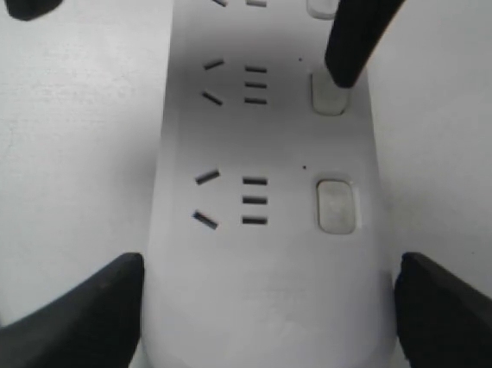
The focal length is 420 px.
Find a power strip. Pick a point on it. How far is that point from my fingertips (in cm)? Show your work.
Where the fingertips would meet: at (275, 300), depth ~ 12.0 cm
Power strip: at (268, 293), depth ~ 10.8 cm
Forward = object depth - fingertip depth = 10.8 - 12.0 = -1.2 cm
Right of the fingertips ~ -0.2 cm
Down from the fingertips ~ -0.5 cm
Total distance = sqrt(forward**2 + right**2 + down**2) = sqrt((-1.2)**2 + (-0.2)**2 + (-0.5)**2) = 1.3 cm
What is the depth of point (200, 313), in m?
0.104
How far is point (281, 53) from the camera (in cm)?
14.0
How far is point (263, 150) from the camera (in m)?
0.125
